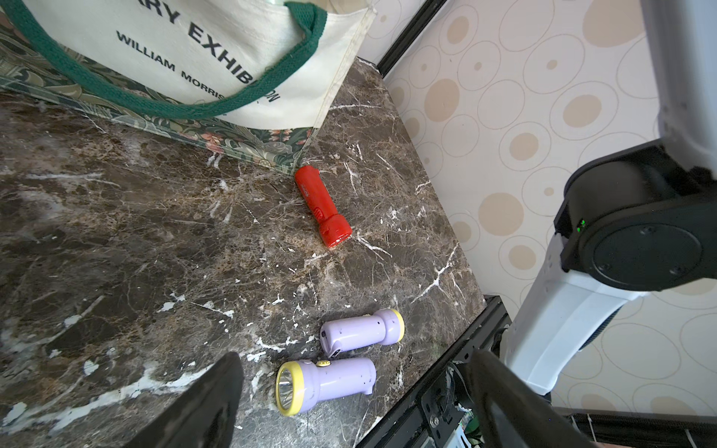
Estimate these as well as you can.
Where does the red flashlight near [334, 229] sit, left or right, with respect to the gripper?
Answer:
I'd say left.
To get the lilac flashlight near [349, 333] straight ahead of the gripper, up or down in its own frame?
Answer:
It's down in the gripper's frame.
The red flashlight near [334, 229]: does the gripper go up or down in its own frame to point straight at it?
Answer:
Shift down.
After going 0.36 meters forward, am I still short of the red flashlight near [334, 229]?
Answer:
no
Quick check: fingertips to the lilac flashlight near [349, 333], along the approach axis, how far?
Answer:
The lilac flashlight near [349, 333]: 16.1 centimeters.
